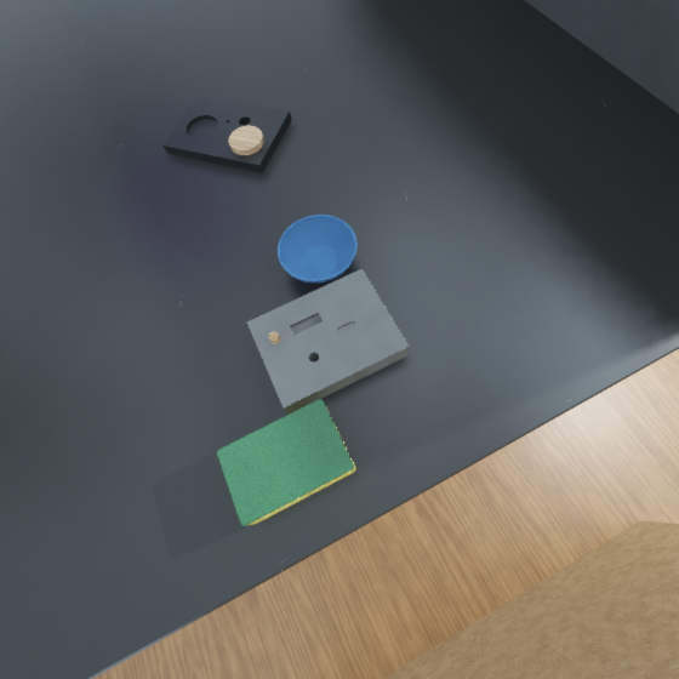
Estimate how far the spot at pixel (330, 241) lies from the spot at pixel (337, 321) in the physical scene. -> 4.6 inches
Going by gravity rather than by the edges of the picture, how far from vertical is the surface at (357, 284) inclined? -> 90 deg
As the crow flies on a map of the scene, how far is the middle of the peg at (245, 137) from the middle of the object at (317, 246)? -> 8.4 inches
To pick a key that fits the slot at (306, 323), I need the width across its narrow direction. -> 0.5 inches
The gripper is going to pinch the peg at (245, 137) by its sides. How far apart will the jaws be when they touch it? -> 1.8 inches
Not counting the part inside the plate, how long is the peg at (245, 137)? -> 0.3 inches
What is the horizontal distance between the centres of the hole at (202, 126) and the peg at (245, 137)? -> 3.1 inches
